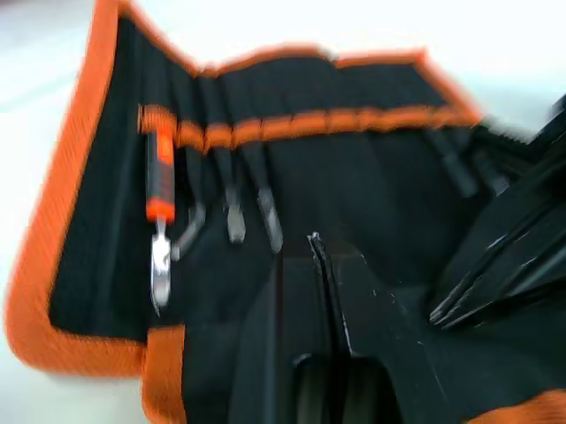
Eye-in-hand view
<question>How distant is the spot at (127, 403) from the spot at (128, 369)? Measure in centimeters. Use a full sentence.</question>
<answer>The spot at (128, 369) and the spot at (127, 403) sit about 1.0 centimeters from each other.</answer>
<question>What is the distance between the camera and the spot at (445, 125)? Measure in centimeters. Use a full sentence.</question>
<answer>The depth of the spot at (445, 125) is 18.5 centimeters.</answer>
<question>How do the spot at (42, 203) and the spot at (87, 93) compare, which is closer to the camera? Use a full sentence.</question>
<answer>The spot at (42, 203) and the spot at (87, 93) differ in depth, and the closer of them is the spot at (42, 203).</answer>
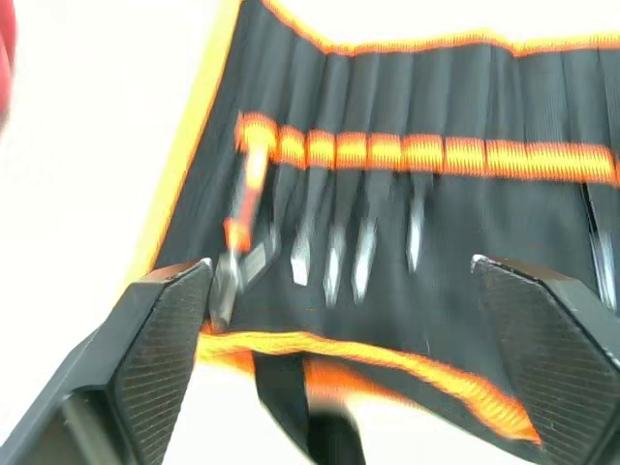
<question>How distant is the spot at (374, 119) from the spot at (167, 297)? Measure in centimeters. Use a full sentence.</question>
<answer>The spot at (167, 297) and the spot at (374, 119) sit about 12.7 centimeters from each other.</answer>
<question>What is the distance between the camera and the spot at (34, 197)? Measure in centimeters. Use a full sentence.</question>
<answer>The depth of the spot at (34, 197) is 20.9 centimeters.</answer>
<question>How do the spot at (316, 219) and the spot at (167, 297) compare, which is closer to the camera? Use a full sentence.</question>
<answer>The spot at (316, 219) and the spot at (167, 297) differ in depth, and the closer of them is the spot at (167, 297).</answer>
